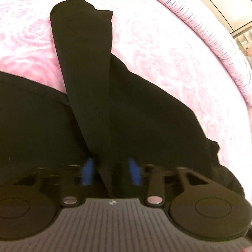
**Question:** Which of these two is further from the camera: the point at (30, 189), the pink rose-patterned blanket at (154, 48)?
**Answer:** Farther: the pink rose-patterned blanket at (154, 48)

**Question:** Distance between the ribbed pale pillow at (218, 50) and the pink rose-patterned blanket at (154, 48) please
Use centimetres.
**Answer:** Roughly 62.5 cm in a straight line.

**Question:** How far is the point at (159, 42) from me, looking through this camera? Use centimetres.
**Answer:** Looks like 32.7 cm.

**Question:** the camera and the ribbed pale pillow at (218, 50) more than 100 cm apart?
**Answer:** No

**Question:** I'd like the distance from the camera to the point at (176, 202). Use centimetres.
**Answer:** I'd estimate 5.9 cm.

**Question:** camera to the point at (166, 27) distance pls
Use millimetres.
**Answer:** Around 400 mm.

